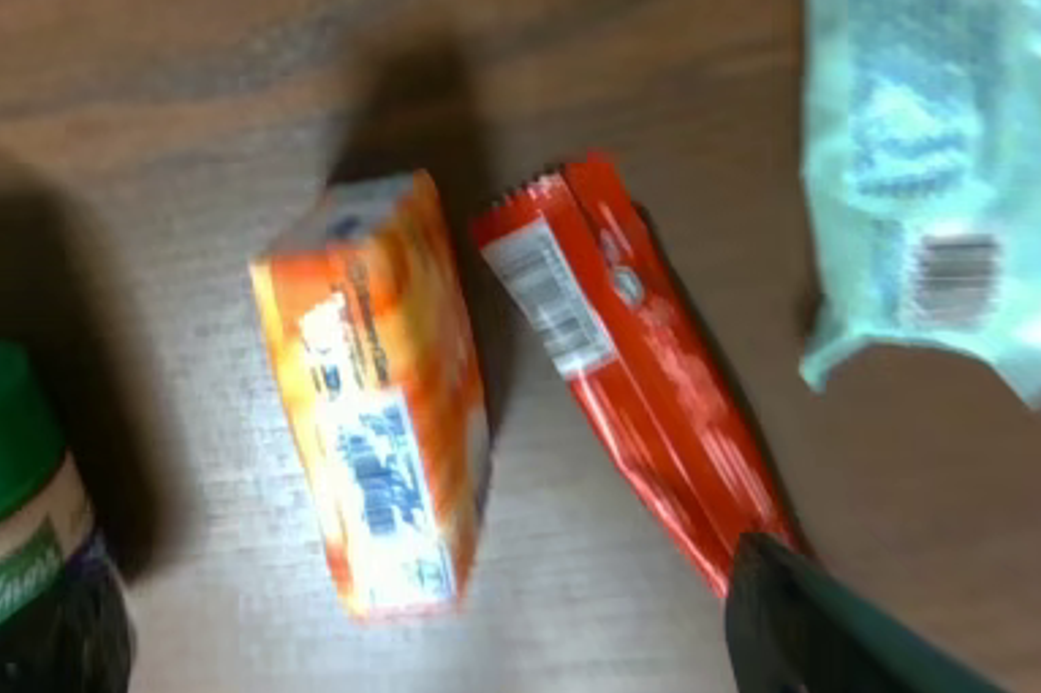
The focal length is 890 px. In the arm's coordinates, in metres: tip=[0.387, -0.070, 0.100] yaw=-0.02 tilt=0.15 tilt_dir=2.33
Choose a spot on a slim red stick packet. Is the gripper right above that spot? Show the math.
Slim red stick packet: pixel (566, 245)
Going straight down, the gripper lands at: (446, 379)
Offset right in the picture ~ 0.023 m
Offset up in the picture ~ 0.014 m
Picture right, in the arm's axes = (cos(yaw), sin(yaw)) = (cos(-0.02), sin(-0.02)) = (1.000, -0.020)
Picture up, in the arm's axes = (-sin(yaw), cos(yaw)) = (0.020, 1.000)
Move = offset right * picture right + offset up * picture up = 0.023 * (1.000, -0.020) + 0.014 * (0.020, 1.000) = (0.023, 0.014) m
New position = tip + move = (0.387, -0.070) + (0.023, 0.014) = (0.410, -0.056) m
Length of the move = sqrt(0.023**2 + 0.014**2) = 0.027 m
Lined up (within 0.02 m)? 0.027 >= 0.02, so no
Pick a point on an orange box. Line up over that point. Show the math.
Orange box: pixel (354, 286)
Going straight down, the gripper lands at: (446, 379)
Offset right in the picture ~ -0.014 m
Offset up in the picture ~ 0.020 m
Picture right, in the arm's axes = (cos(yaw), sin(yaw)) = (cos(-0.02), sin(-0.02)) = (1.000, -0.020)
Picture up, in the arm's axes = (-sin(yaw), cos(yaw)) = (0.020, 1.000)
Move = offset right * picture right + offset up * picture up = -0.014 * (1.000, -0.020) + 0.020 * (0.020, 1.000) = (-0.014, 0.020) m
New position = tip + move = (0.387, -0.070) + (-0.014, 0.020) = (0.373, -0.050) m
Length of the move = sqrt((-0.014)**2 + 0.020**2) = 0.024 m
Lined up already (within 0.02 m)? 0.024 >= 0.02, so no
